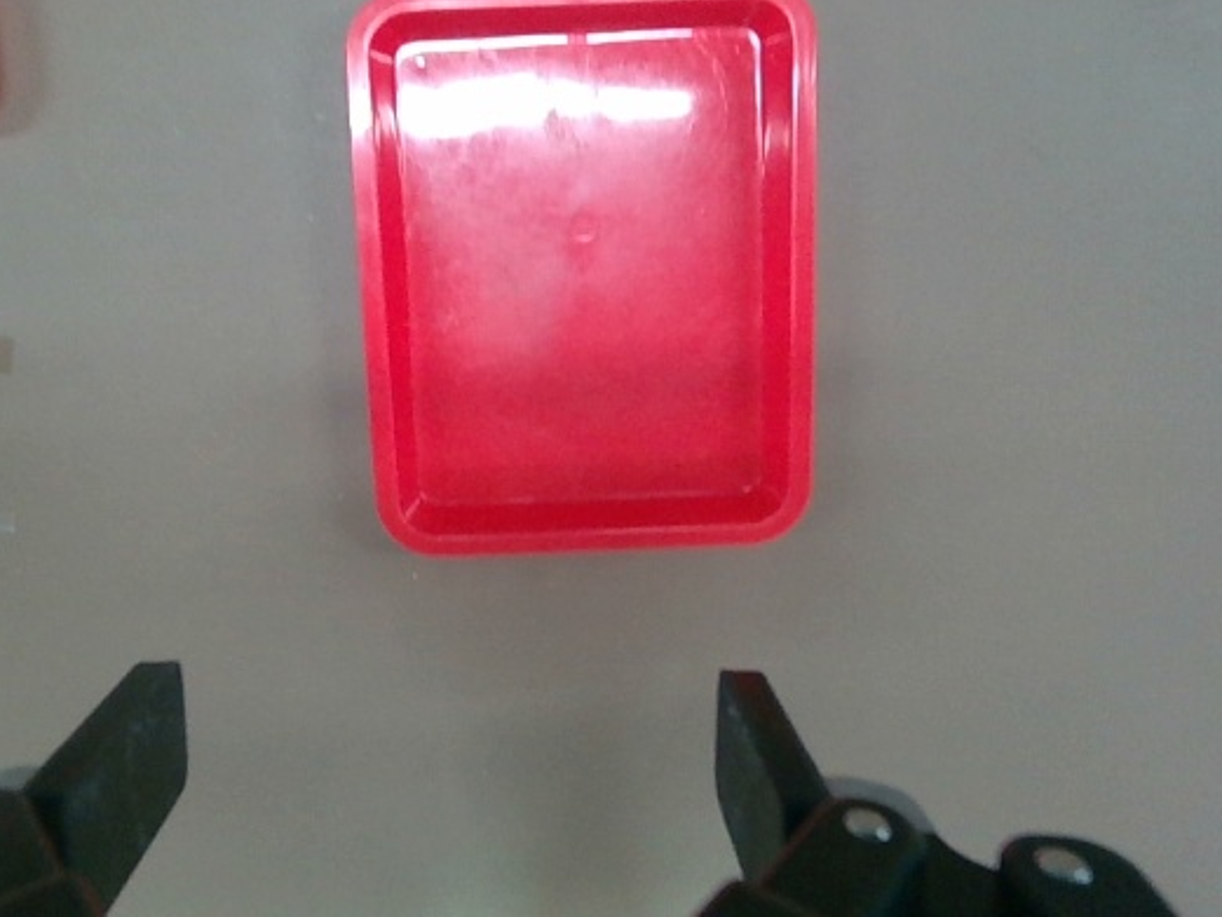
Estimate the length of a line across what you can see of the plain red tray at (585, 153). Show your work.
Physical span ≈ 26.3 cm
Edges: (363, 273), (813, 255)
Span in the image = √((813 − 363)² + (273 − 255)²) = 450 px
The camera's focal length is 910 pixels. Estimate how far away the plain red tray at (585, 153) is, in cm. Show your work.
Distance from the camera = focal length × physical span / span in the image = 910 × 26.3 / 450 = 53.2 cm
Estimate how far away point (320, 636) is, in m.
0.601
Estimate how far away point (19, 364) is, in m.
0.571
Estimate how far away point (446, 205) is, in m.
0.551
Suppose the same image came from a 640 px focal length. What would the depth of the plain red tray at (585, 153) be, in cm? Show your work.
Distance from the camera = focal length × physical span / span in the image = 640 × 26.3 / 450 = 37.4 cm
